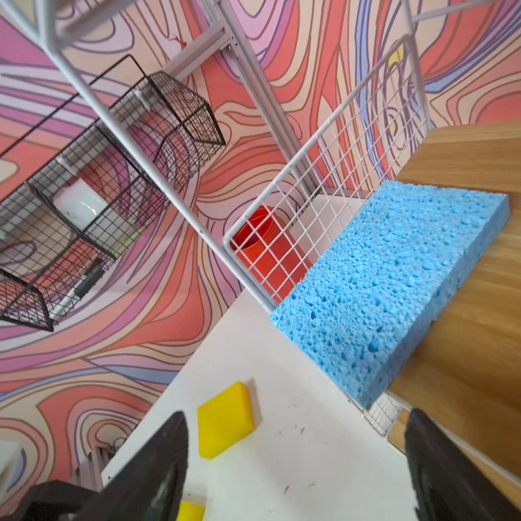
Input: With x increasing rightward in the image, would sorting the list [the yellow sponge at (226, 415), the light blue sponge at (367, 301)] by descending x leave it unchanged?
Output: No
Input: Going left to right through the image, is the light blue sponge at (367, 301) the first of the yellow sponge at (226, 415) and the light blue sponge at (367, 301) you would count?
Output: No
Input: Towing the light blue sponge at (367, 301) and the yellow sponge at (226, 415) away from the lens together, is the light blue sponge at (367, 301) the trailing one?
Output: Yes
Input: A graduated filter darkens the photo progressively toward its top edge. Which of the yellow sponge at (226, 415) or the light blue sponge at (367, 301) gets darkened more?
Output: The light blue sponge
